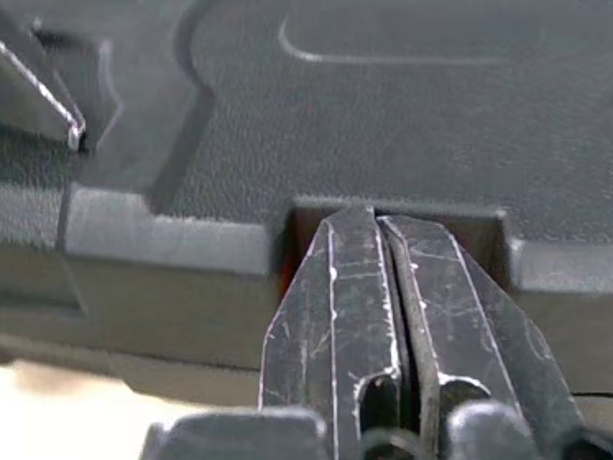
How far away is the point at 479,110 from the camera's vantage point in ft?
0.406

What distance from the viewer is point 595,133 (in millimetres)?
117

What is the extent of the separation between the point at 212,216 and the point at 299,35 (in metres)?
0.054

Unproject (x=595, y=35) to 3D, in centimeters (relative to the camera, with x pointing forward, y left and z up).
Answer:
(13.2, -6.1, 4.1)

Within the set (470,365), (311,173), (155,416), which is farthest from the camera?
(155,416)

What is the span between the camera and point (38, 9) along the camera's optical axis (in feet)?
0.536

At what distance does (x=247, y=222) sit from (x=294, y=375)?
0.171 feet

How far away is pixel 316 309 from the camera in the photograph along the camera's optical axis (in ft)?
0.237

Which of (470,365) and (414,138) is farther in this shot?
(414,138)

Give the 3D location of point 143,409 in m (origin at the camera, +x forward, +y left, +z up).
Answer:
(0.148, 0.037, -0.041)

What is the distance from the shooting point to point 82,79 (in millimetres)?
144

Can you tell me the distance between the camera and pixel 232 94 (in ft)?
0.447

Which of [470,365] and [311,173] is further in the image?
[311,173]

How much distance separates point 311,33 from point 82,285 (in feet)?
0.240

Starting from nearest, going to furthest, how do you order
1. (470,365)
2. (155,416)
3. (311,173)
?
1. (470,365)
2. (311,173)
3. (155,416)

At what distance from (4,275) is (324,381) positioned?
91 mm

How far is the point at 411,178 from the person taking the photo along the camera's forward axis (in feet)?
0.360

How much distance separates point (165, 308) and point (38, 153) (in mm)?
40

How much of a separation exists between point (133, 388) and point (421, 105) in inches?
3.47

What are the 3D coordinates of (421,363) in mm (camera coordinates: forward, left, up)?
(65, -12, -14)

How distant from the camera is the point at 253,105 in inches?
5.22

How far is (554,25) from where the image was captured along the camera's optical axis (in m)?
0.137
